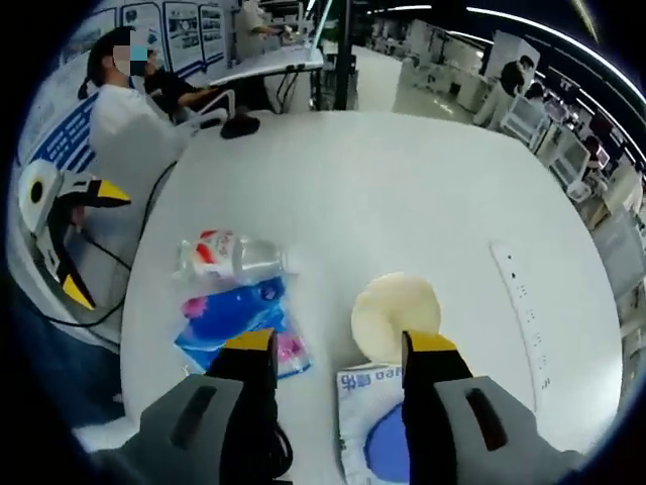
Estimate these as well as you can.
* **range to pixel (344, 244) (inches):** 11
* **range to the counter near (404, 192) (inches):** 13
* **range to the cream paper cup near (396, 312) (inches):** 6
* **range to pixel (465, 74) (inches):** 101
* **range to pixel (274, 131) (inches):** 17
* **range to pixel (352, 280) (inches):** 9
